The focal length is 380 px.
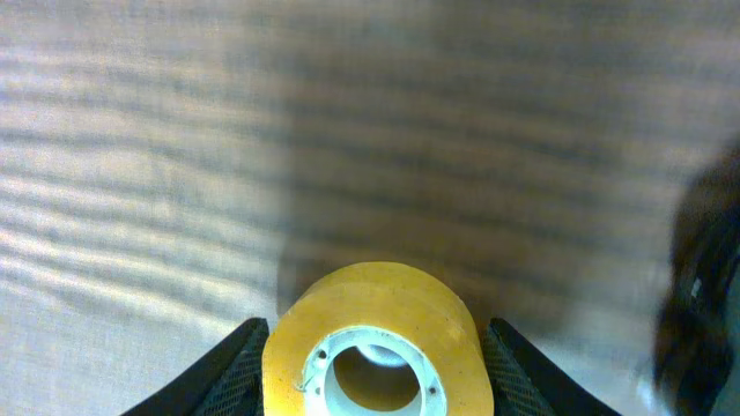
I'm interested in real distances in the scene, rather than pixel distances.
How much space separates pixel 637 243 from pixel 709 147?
2.5cm

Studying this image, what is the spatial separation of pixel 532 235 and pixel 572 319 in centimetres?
2.4

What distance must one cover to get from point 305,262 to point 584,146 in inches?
2.94

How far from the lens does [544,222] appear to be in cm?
8.9

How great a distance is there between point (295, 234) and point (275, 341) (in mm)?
32

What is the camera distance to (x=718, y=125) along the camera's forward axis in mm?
79

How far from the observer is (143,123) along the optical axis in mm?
105

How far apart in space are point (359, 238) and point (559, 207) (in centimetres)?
4.9

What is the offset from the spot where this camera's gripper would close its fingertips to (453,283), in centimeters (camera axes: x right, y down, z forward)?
(2.2, -1.5, 0.1)

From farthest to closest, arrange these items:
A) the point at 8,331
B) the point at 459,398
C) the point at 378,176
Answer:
the point at 8,331
the point at 378,176
the point at 459,398

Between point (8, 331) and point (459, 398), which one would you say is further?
point (8, 331)

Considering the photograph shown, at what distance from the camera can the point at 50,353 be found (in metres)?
0.128

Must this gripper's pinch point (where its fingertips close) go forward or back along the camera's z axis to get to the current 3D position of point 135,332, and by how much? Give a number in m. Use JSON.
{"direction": "forward", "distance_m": 0.024}

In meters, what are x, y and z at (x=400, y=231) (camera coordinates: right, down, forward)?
(0.007, 0.006, 0.096)

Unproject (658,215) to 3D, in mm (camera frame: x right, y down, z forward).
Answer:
(65, 2, 84)

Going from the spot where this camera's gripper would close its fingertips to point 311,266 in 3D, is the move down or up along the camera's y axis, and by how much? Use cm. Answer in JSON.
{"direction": "up", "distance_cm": 1.8}

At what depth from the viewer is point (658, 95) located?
0.080m

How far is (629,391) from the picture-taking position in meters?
0.093

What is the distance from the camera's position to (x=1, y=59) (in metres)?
0.110

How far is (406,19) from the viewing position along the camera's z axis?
3.41 inches

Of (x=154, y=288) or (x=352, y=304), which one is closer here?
(x=352, y=304)

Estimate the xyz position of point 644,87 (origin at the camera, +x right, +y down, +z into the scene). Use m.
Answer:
(0.059, -0.026, 0.080)

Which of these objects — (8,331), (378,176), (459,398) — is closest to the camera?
(459,398)

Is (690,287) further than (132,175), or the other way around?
(132,175)

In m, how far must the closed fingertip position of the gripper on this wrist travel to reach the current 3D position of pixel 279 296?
0.029

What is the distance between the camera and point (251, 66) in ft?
0.314

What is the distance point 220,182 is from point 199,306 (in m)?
0.040
